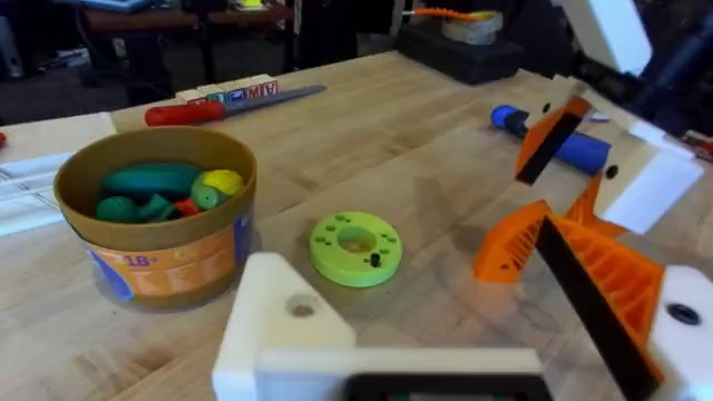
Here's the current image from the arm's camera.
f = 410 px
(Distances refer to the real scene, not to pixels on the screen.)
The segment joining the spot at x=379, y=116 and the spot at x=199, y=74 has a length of 2611 millimetres.
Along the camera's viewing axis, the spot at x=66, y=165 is 297 millimetres out.
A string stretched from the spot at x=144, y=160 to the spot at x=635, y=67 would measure 385 millimetres.
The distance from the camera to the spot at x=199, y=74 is 2870 millimetres.
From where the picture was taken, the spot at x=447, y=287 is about 377 millimetres away.
